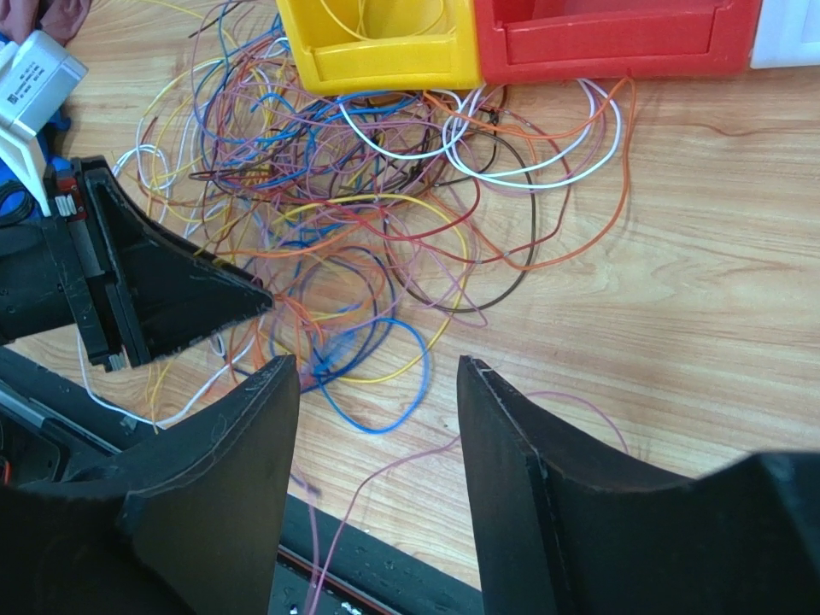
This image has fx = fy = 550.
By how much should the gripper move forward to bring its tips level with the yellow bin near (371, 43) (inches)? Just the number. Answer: 9.2
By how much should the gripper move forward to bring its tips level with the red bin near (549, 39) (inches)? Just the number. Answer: 7.3
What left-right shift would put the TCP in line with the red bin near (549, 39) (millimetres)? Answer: right: 84
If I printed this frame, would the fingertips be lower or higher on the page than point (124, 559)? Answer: higher
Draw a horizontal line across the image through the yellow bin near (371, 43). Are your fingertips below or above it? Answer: below
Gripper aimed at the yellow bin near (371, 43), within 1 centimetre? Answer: no
